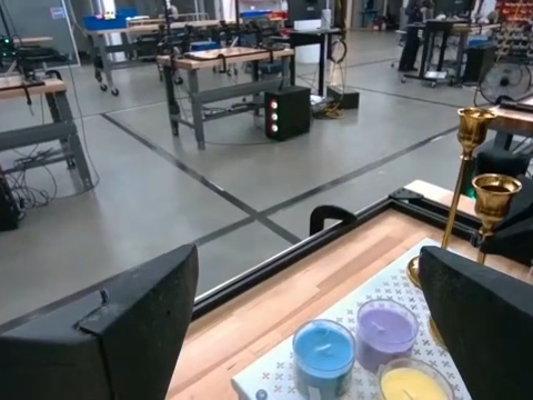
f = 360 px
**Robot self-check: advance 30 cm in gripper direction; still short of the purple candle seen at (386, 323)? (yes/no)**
no

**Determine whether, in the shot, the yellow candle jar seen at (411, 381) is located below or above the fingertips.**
below

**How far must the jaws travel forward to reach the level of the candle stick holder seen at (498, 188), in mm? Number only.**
170

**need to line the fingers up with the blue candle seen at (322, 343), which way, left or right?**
right

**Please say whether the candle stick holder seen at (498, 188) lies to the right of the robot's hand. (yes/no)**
yes

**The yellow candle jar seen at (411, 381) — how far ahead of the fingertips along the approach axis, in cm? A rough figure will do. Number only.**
11

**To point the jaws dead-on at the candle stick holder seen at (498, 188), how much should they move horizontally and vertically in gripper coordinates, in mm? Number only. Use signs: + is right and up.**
+163, -29

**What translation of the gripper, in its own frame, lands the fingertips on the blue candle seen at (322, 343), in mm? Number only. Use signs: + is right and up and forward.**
+29, -155, +143

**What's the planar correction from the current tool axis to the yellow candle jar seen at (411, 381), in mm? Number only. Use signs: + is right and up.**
+91, -160

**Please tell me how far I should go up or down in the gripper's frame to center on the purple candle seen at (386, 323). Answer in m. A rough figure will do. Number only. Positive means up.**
-0.15

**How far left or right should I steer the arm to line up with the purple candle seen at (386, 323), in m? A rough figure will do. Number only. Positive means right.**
+0.09

